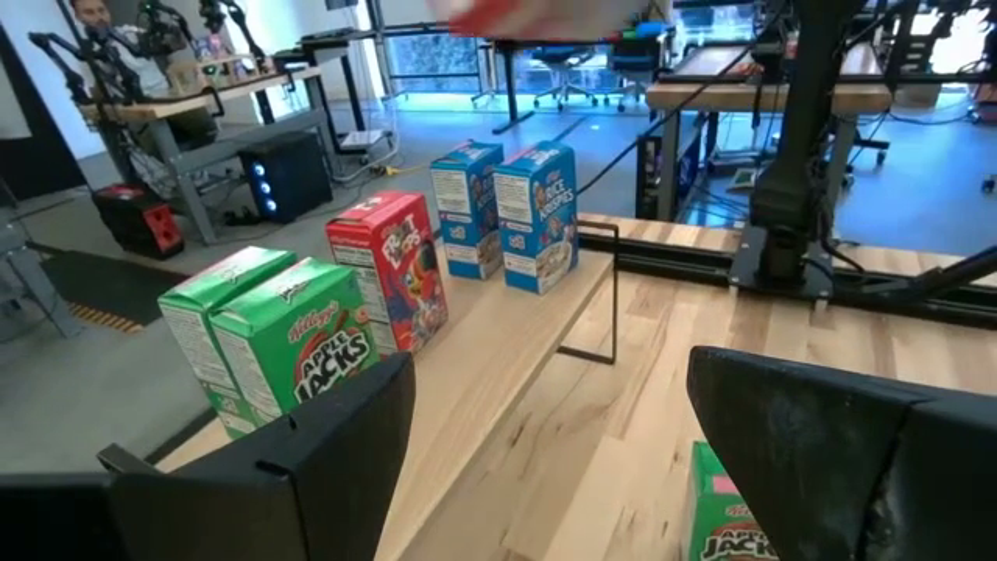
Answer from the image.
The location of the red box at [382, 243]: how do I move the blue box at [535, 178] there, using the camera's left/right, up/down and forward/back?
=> 0.113 metres to the left, 0.060 metres down, 0.062 metres back.
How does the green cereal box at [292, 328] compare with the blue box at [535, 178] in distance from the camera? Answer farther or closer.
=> Closer.
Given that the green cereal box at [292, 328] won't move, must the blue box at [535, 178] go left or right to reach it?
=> Left.
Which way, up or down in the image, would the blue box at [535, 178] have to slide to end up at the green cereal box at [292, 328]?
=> Down.
